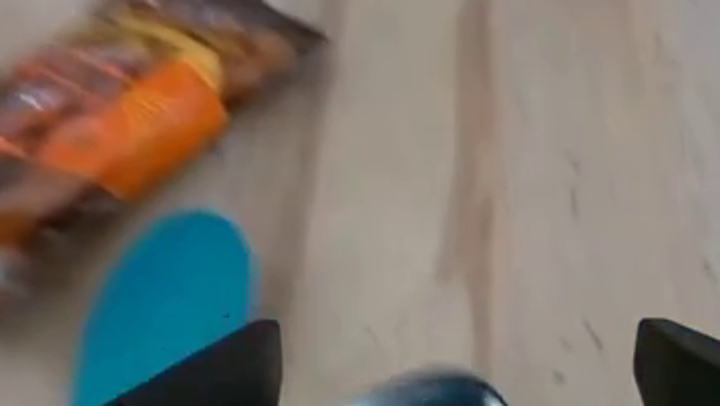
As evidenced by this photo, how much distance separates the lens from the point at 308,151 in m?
0.185

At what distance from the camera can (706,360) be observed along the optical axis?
8.3 cm

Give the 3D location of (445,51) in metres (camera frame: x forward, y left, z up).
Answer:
(0.205, -0.027, 0.048)

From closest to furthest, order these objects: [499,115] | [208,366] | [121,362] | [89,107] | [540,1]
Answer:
[208,366], [121,362], [89,107], [499,115], [540,1]

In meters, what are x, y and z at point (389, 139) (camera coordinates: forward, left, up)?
(0.186, -0.009, 0.018)

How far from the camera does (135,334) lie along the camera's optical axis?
0.482 feet

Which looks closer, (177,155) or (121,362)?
(121,362)

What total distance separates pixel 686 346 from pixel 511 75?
0.126 m

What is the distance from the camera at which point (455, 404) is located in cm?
12.2

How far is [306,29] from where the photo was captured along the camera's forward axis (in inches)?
7.98

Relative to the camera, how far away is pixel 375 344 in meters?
0.152

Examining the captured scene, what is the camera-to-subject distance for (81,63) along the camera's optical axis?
177 millimetres

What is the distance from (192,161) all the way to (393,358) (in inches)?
3.16

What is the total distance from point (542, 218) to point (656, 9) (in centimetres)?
9.6

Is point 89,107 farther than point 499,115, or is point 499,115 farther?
point 499,115

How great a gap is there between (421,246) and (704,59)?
4.48 inches

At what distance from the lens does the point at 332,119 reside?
0.191 meters

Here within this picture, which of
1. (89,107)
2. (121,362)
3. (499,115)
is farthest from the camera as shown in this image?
(499,115)

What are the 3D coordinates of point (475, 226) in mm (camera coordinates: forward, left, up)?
(169, -31, -6)

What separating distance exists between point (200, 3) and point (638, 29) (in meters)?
0.139

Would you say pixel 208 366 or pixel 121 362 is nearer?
pixel 208 366

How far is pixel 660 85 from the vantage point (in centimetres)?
19.4

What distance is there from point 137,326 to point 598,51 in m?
0.157
